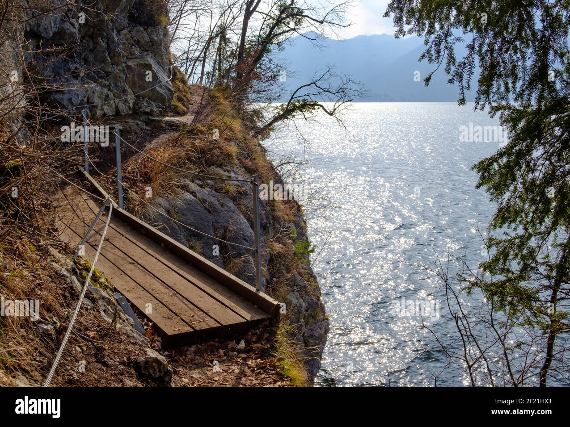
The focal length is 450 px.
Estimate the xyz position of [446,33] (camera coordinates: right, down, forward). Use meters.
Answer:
(1.60, -1.78, 4.43)

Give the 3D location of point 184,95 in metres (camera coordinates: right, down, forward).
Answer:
(-3.06, -3.60, 13.59)

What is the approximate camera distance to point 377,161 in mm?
55134

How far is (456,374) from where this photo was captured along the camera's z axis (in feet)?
53.3

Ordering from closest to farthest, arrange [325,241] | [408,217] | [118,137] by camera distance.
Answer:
[118,137] → [325,241] → [408,217]

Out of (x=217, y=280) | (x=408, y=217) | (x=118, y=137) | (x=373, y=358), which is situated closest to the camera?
(x=217, y=280)

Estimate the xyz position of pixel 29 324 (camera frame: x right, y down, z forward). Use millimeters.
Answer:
(-1646, 718, 2871)

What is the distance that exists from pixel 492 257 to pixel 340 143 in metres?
69.4

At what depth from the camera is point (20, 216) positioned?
365 cm

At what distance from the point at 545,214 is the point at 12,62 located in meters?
6.15

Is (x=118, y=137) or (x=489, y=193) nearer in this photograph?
(x=489, y=193)

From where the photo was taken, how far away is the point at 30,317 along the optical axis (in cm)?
292

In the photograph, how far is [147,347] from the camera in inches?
145

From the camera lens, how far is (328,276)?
2388 cm

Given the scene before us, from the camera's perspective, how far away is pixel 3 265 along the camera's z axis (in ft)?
10.0

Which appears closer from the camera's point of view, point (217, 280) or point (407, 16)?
point (407, 16)

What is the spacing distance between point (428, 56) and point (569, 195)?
2.00 m

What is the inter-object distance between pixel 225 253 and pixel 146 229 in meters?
2.73

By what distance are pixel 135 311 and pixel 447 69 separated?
3968 mm

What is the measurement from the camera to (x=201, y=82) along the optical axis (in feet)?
63.4

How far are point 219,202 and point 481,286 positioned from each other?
20.1 ft

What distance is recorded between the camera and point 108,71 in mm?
10041

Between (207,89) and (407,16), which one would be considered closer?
(407,16)
